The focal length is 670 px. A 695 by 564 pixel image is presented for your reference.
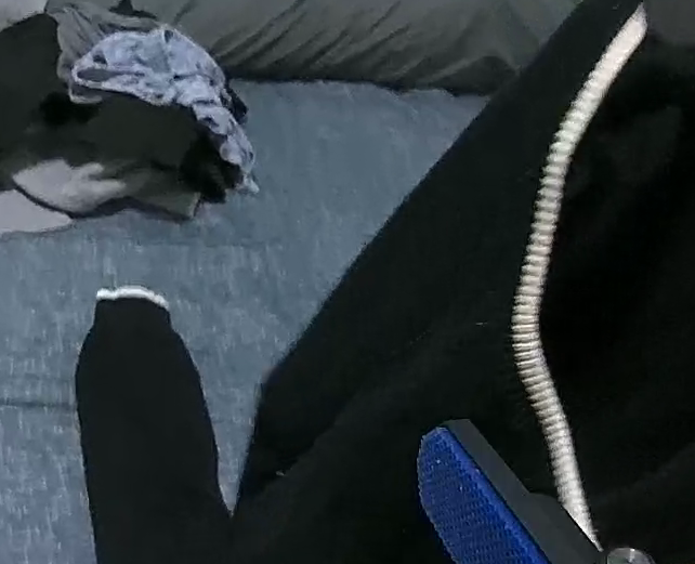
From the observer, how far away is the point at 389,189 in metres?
0.785

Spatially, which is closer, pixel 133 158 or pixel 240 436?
pixel 240 436

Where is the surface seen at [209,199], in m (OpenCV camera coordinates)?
(-0.142, -0.085, 0.678)

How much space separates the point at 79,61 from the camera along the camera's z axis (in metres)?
0.604

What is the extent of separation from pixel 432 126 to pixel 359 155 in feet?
0.546

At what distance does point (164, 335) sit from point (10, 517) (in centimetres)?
18.4

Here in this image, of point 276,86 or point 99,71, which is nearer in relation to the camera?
point 99,71

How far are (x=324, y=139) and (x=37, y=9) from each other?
406mm

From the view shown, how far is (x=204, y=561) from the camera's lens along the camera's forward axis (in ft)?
1.146

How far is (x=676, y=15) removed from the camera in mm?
172

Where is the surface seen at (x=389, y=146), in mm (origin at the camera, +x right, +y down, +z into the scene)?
(59, -175, 873)

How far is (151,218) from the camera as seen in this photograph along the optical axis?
0.626 meters

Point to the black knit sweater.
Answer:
[412, 350]

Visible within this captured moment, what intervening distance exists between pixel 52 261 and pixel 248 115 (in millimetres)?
403

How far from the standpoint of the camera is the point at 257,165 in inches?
29.84

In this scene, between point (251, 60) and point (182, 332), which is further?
point (251, 60)

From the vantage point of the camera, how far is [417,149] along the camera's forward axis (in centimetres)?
88.3

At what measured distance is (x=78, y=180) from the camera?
585 millimetres
